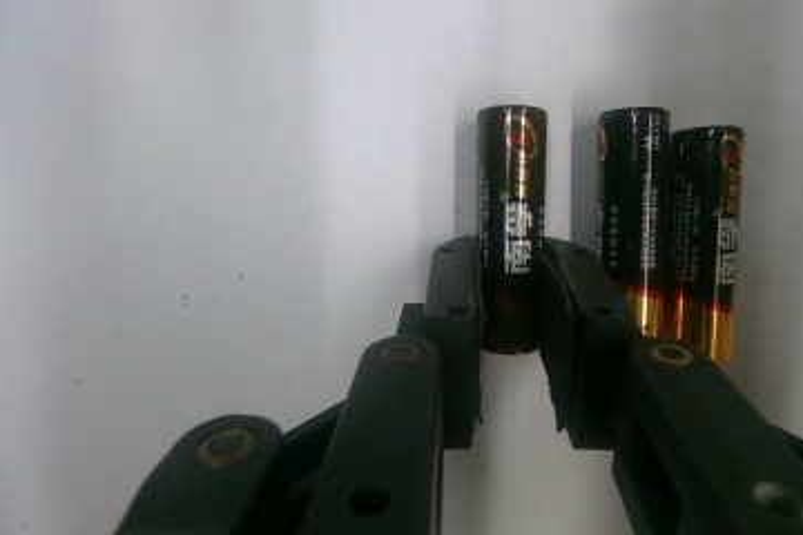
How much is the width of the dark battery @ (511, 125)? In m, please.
0.011 m
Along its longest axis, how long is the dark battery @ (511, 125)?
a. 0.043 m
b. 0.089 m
a.
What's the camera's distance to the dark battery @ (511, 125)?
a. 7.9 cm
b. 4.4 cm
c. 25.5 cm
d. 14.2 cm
a.
